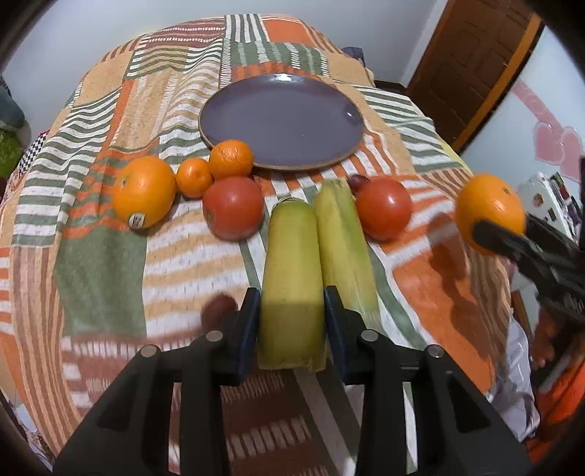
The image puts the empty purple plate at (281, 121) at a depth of 239 millimeters.
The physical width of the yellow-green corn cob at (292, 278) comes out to 32 millimeters.
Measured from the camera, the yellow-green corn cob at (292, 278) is 110 millimeters away.
